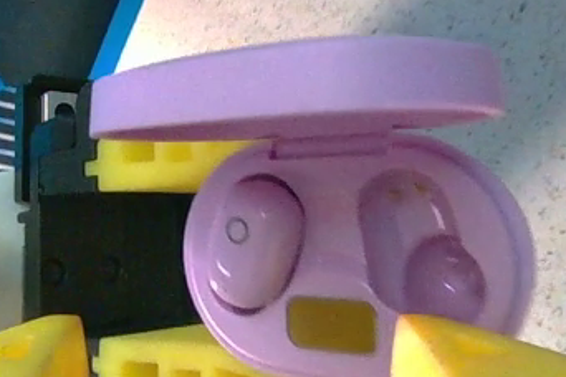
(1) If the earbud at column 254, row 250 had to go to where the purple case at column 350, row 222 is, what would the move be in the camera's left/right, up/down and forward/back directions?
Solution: Right by 0.6 inches, up by 0.2 inches and back by 0.3 inches.
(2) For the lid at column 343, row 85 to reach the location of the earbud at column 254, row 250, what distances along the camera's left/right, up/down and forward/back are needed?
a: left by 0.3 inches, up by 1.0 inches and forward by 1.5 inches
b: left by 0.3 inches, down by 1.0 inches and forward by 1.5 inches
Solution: b
